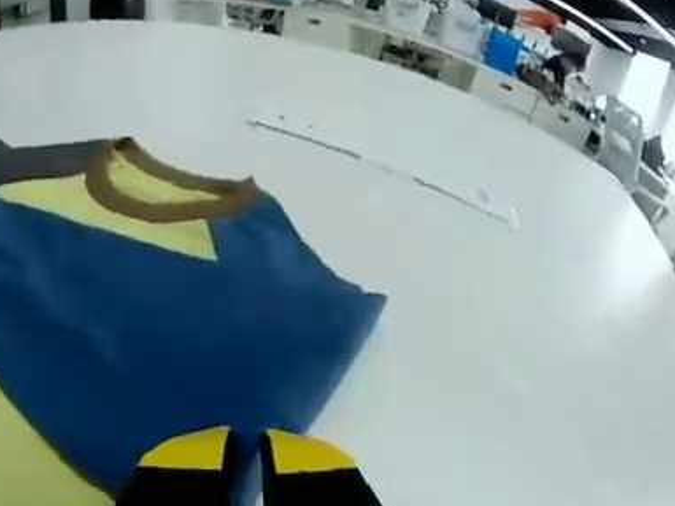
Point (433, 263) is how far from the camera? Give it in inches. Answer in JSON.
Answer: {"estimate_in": 10.0}
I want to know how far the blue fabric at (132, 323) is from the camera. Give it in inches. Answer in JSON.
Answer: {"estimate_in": 5.9}
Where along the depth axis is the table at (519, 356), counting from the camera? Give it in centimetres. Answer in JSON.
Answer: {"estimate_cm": 21.0}
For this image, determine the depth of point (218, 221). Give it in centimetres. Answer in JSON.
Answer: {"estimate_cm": 22.0}
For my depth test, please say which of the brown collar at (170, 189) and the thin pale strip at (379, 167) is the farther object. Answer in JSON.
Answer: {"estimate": "thin pale strip"}
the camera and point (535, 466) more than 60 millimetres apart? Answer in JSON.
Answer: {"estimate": true}
